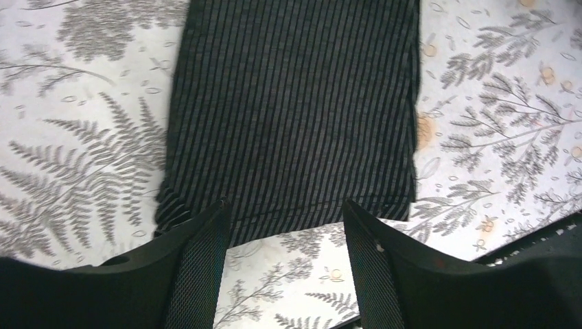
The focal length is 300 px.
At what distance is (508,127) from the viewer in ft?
0.768

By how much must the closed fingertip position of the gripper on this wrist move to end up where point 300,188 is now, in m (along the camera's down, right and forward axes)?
(-0.004, 0.009, 0.070)

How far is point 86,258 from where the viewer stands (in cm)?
21.4

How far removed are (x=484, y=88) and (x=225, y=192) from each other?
0.217 meters

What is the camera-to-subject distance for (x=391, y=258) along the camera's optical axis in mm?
81

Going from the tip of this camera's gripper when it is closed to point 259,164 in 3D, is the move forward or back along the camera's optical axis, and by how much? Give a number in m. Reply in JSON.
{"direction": "forward", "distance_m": 0.066}

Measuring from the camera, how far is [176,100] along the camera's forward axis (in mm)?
210

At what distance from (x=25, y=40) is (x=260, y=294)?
24.9 centimetres

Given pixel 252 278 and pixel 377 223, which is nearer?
pixel 377 223

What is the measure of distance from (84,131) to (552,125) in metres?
0.363

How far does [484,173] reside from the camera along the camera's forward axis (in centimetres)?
23.4

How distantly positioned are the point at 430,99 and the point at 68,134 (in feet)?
0.890

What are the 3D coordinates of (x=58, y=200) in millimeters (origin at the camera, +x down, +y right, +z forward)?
(24, -170, 212)

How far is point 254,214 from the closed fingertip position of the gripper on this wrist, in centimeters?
7.3

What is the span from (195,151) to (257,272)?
0.333ft

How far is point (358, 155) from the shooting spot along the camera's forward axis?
222 mm

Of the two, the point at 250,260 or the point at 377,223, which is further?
the point at 250,260

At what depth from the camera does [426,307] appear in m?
0.061

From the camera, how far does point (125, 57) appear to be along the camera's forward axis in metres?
0.211

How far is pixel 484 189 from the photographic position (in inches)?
9.24

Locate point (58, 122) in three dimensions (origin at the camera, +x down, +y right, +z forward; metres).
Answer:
(-0.033, -0.168, 0.210)

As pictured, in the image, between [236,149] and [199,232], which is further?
[236,149]

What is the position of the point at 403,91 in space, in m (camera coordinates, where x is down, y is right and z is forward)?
(-0.057, 0.082, 0.218)

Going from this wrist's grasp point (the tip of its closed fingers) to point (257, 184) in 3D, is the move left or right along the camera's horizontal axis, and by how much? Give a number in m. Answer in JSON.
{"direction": "left", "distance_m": 0.023}
